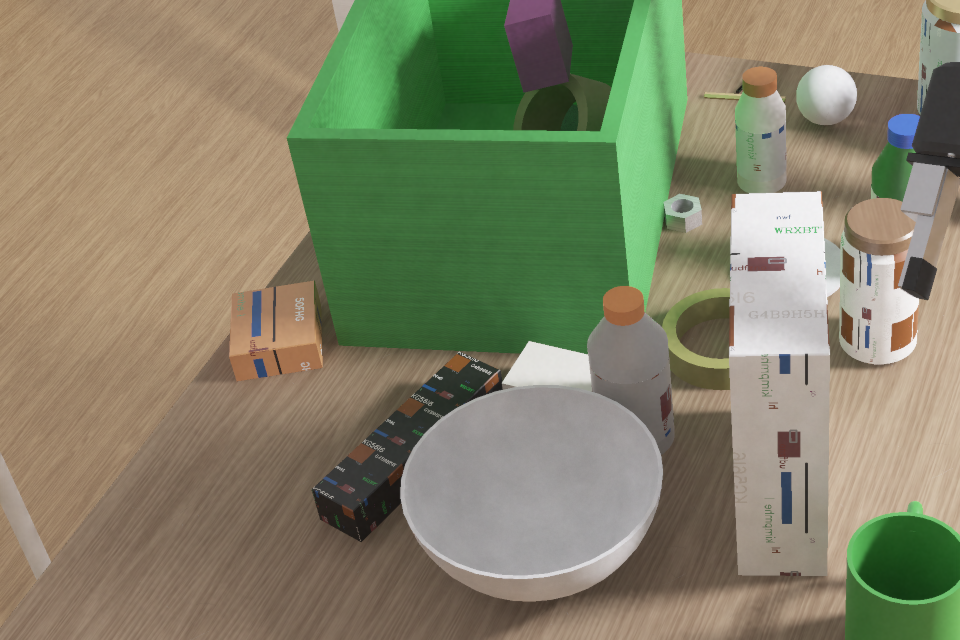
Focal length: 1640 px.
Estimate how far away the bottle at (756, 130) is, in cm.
143.9
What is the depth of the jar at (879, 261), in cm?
134.4
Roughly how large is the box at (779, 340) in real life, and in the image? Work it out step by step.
Real size ≈ 27.1 cm
Endpoints: (779, 193), (779, 575)
Apparent size = 575 - 193 = 382 px
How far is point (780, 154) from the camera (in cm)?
148.4
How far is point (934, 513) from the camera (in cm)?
119.9
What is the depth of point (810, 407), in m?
1.060
